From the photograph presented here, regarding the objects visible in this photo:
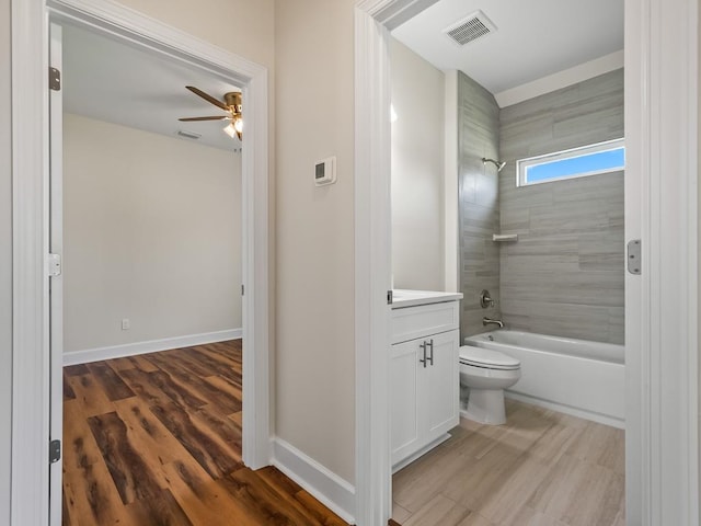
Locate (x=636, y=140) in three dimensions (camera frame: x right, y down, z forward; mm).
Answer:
(664, -283, 773)

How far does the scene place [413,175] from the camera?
2742 millimetres

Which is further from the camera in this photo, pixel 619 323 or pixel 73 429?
pixel 619 323

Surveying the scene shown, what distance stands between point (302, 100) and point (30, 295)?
4.54 feet

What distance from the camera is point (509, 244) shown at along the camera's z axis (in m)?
3.46

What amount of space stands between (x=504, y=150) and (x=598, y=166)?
0.86 m

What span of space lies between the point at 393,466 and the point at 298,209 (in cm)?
144

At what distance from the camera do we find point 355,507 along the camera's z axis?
4.55 feet

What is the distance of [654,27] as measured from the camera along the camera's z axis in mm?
750

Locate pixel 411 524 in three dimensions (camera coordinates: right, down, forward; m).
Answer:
(0.26, 1.11, 1.41)

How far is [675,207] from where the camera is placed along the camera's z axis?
72cm

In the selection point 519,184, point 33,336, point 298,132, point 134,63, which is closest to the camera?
point 33,336

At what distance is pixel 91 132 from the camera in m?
3.68

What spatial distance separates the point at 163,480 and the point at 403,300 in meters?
1.50

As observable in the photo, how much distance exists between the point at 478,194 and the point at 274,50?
222 centimetres

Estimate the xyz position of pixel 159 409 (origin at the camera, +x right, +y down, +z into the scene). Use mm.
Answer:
(-1432, 1095, 2498)

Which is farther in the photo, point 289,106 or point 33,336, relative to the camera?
point 289,106

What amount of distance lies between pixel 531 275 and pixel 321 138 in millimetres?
2678

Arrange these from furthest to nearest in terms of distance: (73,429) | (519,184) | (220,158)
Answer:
(220,158) → (519,184) → (73,429)

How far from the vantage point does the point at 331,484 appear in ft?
4.91

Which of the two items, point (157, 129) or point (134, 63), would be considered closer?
point (134, 63)

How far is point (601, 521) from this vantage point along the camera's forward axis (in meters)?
1.43

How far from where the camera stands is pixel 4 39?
1142 millimetres
